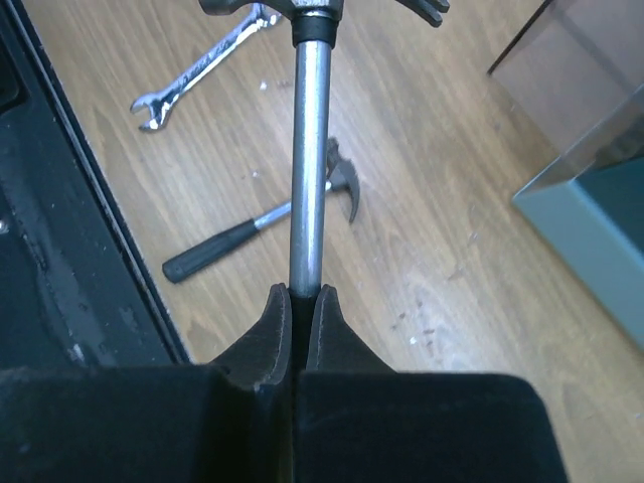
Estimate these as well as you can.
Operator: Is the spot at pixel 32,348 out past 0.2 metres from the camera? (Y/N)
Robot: Y
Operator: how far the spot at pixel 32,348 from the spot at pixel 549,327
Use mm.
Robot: 408 millimetres
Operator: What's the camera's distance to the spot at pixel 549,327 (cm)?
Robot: 31 centimetres
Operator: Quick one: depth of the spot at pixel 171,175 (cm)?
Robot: 31 centimetres
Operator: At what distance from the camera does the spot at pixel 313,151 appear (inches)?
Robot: 5 inches
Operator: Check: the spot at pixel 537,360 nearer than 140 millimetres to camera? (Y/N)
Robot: N
